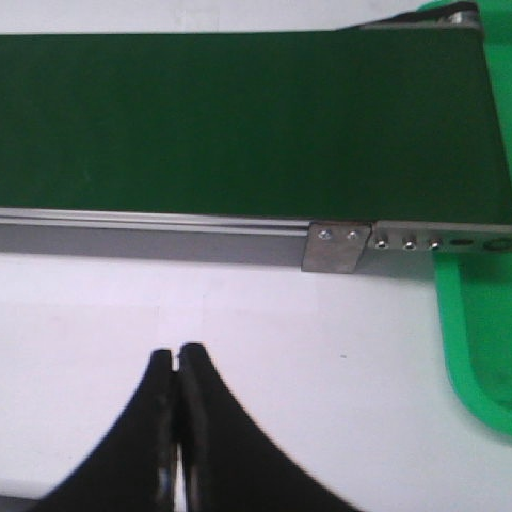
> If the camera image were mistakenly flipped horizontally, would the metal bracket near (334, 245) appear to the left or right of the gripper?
left
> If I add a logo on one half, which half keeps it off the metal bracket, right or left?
left
